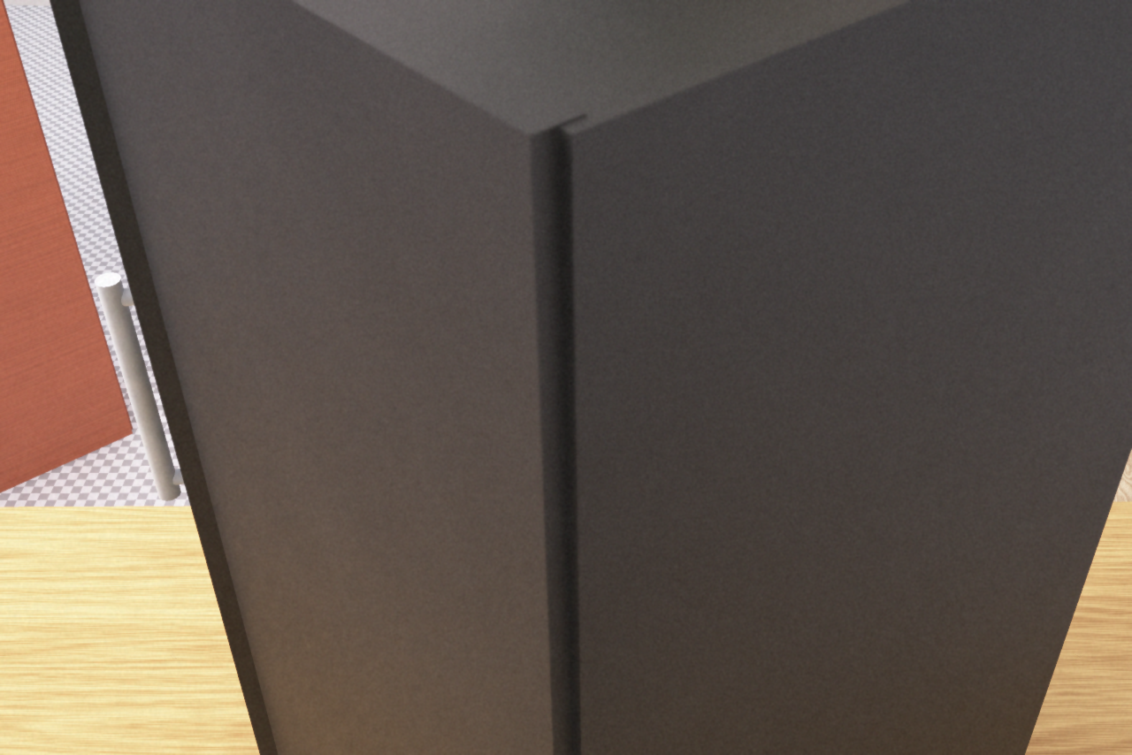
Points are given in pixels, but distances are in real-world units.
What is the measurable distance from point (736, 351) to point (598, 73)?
0.073 m

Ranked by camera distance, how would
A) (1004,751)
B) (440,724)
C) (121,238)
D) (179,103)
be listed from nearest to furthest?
(179,103) < (440,724) < (121,238) < (1004,751)

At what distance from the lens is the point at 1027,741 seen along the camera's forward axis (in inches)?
23.21

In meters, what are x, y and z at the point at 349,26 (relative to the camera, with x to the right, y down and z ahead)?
(-0.042, -0.068, 0.241)

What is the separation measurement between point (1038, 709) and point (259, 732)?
0.359m

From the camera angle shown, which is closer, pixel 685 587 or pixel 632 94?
pixel 632 94

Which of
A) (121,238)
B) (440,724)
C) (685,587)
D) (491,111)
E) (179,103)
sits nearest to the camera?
(491,111)

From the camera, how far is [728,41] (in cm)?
23.4

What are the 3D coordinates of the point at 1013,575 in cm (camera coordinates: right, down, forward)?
(16.5, 7.3, 46.1)

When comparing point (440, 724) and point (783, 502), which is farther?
point (440, 724)

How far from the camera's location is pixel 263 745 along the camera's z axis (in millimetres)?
583

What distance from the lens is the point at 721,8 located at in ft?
0.810

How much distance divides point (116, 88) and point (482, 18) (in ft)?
0.551

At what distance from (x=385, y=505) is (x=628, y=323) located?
11.8 cm

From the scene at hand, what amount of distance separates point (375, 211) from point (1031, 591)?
0.333 m

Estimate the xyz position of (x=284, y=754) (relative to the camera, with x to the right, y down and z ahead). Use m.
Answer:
(-0.129, 0.172, 0.571)

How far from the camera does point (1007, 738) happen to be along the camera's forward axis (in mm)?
565

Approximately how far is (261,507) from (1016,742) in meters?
0.368

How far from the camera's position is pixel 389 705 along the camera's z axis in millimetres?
404

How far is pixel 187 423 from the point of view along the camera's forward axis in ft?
1.520

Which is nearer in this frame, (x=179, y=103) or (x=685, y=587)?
(x=685, y=587)

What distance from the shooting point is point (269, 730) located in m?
0.578

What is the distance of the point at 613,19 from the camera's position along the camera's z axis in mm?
243
